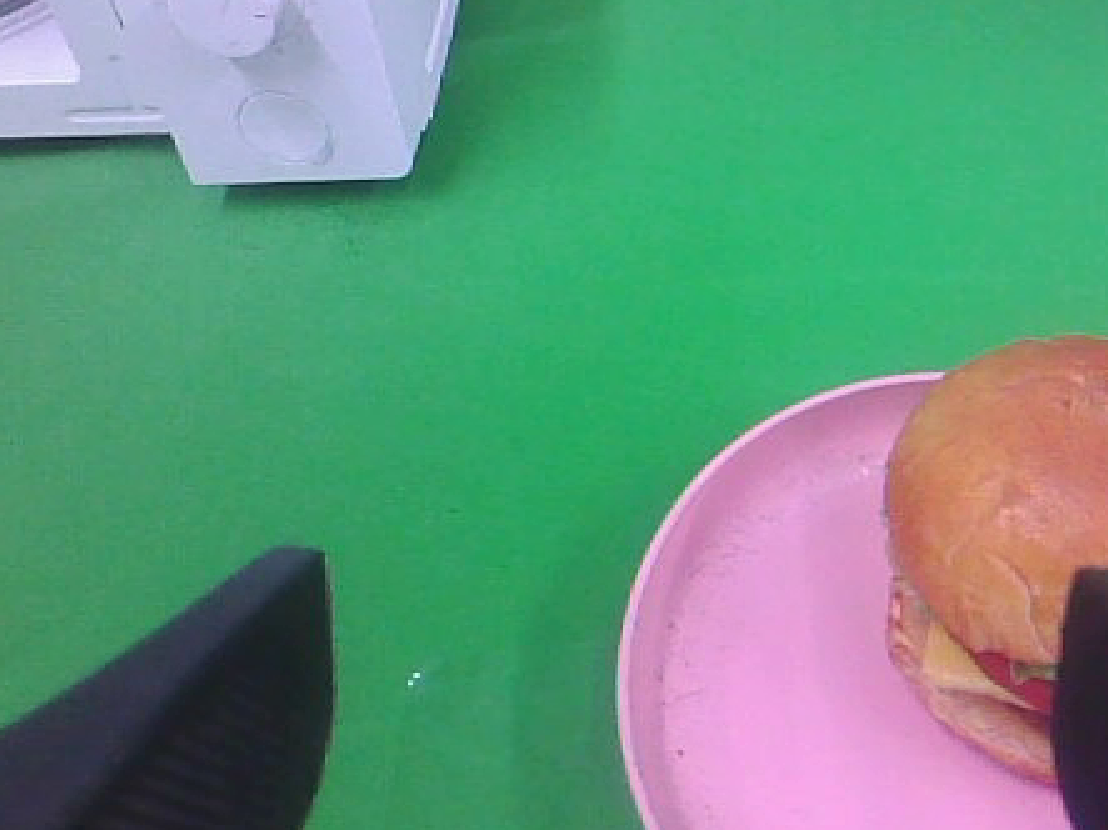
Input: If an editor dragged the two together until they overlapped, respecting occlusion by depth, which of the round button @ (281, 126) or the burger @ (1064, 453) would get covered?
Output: The round button.
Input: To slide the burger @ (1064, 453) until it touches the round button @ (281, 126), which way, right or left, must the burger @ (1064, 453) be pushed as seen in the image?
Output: Left.
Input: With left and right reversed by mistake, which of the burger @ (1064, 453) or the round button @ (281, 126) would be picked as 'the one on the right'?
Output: The round button.
